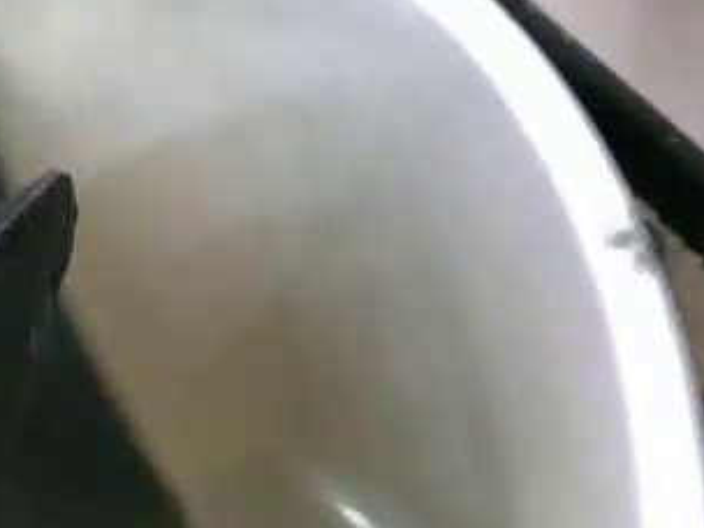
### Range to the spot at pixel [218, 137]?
The spot at pixel [218, 137] has a depth from the camera of 24.4 cm.

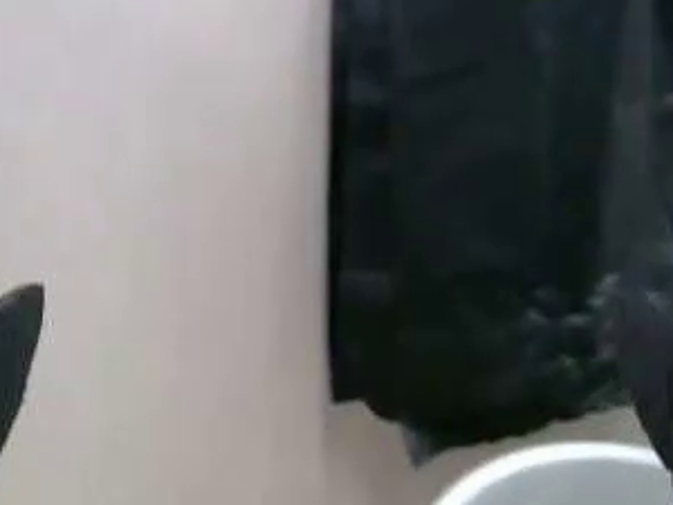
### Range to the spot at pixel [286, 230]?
The spot at pixel [286, 230] has a depth from the camera of 54.9 cm.

